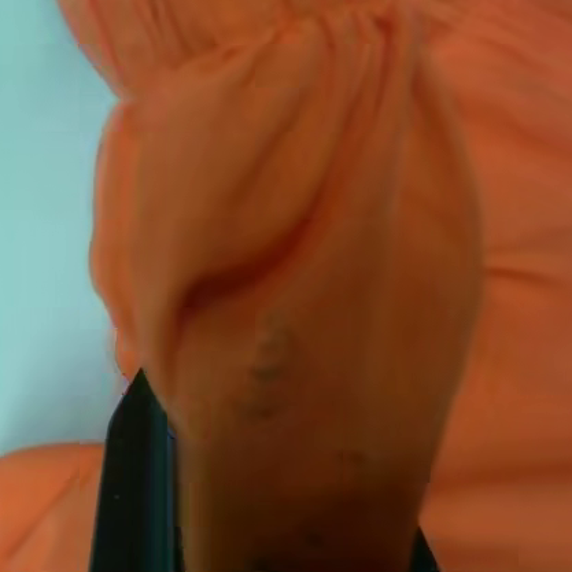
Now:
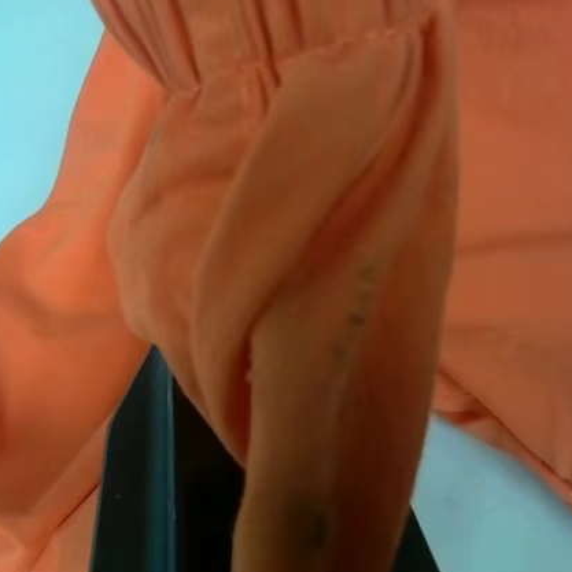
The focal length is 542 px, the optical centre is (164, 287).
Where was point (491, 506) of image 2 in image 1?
hidden
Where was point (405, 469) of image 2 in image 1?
on the gripper
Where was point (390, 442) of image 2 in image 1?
on the gripper
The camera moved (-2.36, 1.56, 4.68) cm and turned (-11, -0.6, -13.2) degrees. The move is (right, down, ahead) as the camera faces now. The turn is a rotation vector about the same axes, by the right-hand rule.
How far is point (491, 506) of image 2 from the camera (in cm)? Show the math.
In image 1: hidden, so can't triangulate
Estimated depth: about 13.7 cm
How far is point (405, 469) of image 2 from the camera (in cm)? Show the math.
In image 1: it moves with the camera, so can't triangulate
Estimated depth: about 7.8 cm
